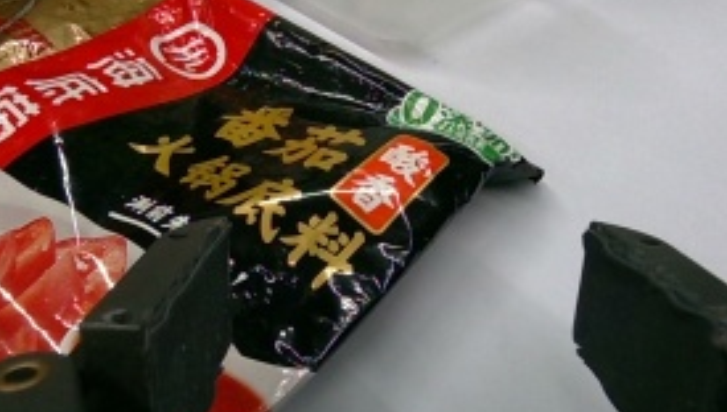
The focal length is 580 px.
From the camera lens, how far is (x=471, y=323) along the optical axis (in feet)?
0.522

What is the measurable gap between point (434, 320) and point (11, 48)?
0.165 m

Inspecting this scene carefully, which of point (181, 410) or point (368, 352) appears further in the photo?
point (368, 352)

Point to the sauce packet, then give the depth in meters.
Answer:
(186, 136), 0.170 meters

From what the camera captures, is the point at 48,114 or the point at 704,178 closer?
the point at 48,114

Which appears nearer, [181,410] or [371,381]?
[181,410]

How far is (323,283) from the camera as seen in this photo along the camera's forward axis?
0.136 metres

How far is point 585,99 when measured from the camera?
0.232 m

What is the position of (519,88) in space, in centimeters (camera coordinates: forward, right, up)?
(23.5, 6.3, 4.8)

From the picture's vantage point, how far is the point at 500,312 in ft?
0.530

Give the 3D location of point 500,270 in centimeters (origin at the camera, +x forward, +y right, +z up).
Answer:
(17.2, 4.1, -1.9)

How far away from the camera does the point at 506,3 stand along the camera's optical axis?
27.7 centimetres

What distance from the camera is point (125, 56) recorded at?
18.8cm

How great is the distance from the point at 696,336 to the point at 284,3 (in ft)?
0.786

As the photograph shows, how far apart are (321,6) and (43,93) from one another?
4.97 inches

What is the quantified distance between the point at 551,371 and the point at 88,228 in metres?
0.123

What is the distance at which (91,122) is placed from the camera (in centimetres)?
16.2

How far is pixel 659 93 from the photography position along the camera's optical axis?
23.6 cm
